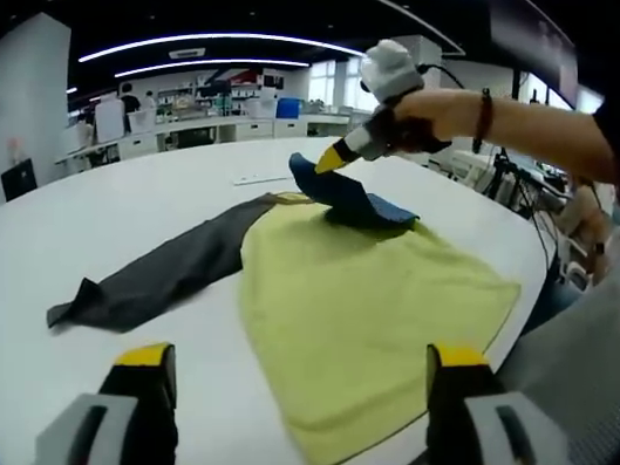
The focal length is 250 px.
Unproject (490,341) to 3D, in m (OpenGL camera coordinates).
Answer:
(0.207, -0.120, -0.204)

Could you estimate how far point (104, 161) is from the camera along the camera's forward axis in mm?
3140

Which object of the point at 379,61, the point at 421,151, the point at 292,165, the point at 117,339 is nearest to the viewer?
the point at 117,339

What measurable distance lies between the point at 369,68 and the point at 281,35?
5587mm

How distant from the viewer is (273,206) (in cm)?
44.4

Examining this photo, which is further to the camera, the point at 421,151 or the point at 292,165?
the point at 292,165

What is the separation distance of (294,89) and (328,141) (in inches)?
258.57

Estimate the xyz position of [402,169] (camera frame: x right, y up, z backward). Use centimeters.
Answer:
(33.4, 22.9, -82.8)

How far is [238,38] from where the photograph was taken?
4.342 metres

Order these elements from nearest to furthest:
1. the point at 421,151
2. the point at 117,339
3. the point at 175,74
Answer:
1. the point at 117,339
2. the point at 421,151
3. the point at 175,74

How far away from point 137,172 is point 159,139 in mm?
1805

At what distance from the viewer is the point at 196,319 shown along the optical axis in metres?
0.219

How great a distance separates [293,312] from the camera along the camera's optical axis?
0.239 metres

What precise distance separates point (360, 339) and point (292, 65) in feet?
25.805

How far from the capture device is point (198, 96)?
16.393 ft

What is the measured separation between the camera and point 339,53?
5488mm

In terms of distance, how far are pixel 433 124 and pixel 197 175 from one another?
0.594 metres

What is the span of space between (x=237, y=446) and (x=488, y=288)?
356 millimetres

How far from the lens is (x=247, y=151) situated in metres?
0.885

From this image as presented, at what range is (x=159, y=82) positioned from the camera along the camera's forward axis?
186.69 inches

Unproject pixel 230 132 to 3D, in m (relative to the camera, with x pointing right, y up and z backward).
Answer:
(-0.851, 1.090, -2.430)

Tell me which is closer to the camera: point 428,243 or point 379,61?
point 379,61

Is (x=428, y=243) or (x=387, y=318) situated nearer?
(x=387, y=318)
